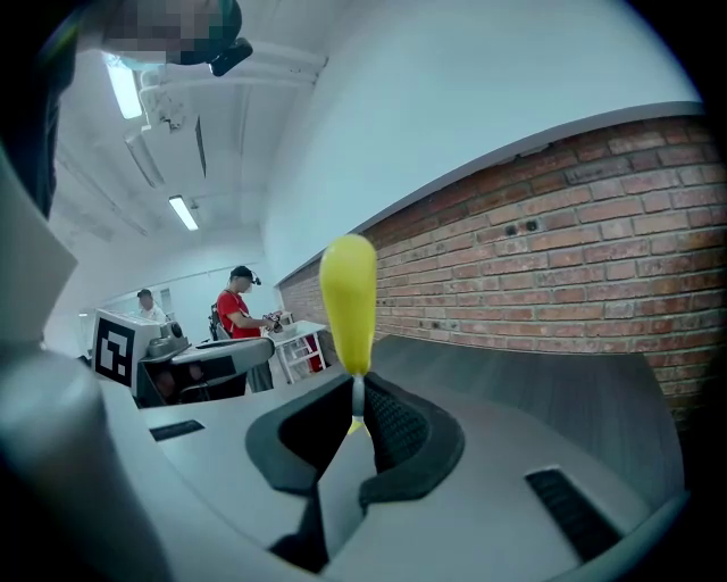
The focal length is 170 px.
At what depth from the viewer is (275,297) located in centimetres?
375.1

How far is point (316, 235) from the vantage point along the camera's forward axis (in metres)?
1.296

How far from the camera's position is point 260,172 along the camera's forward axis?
208.9 centimetres

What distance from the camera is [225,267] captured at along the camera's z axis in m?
3.211

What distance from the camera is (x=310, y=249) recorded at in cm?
144.2

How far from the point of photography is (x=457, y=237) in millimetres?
620

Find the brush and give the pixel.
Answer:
(348, 300)

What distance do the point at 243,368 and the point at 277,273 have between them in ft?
10.103

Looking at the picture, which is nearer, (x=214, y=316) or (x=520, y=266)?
(x=520, y=266)

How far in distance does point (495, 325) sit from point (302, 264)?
65.48 inches

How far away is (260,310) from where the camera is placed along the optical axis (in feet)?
11.595

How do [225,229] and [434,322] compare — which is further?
[225,229]

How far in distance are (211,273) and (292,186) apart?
10.212 feet

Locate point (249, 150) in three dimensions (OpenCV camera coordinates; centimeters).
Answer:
(-147.2, -177.5, 160.4)

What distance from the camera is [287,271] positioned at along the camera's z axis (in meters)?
2.241

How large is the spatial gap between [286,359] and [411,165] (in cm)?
168.0

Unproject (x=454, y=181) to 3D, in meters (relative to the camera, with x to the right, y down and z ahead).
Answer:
(0.333, -0.390, 0.522)

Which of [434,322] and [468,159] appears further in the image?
[434,322]
